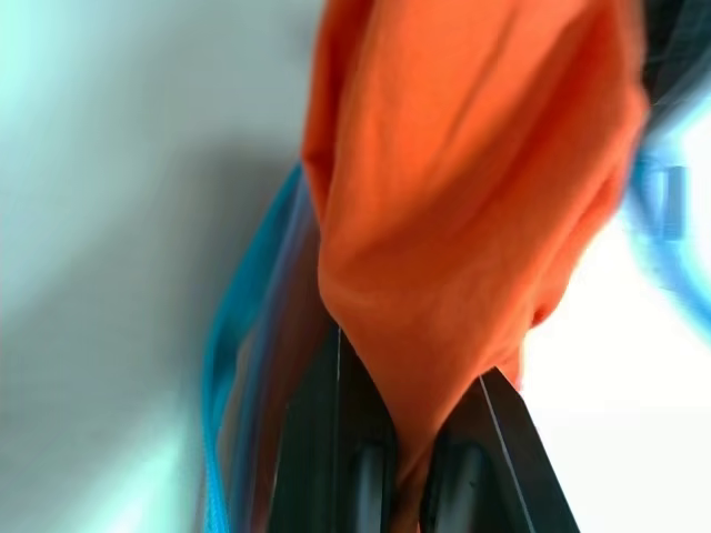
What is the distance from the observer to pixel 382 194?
6.5 centimetres

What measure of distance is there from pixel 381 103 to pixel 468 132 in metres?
0.01

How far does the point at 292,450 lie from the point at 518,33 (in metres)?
0.07

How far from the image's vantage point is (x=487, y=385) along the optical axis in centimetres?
6.0

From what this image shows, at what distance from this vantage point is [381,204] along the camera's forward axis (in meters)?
0.07

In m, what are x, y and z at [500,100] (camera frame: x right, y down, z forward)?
(0.023, -0.025, 0.067)

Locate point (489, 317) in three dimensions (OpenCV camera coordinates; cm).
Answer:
(1.9, 0.7, 6.0)

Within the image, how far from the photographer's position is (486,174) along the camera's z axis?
6.6 centimetres

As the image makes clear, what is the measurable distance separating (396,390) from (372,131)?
37 millimetres

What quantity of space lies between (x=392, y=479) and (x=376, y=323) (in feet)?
0.07

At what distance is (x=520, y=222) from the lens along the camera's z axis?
63 mm

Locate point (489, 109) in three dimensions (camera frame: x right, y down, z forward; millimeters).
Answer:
(21, -24, 67)

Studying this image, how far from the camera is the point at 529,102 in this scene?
2.64 inches

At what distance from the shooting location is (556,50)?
0.215 feet

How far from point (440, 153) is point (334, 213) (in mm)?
18

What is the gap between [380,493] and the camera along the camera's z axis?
59 millimetres

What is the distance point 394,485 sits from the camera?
6.4 cm

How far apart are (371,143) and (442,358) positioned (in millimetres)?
32
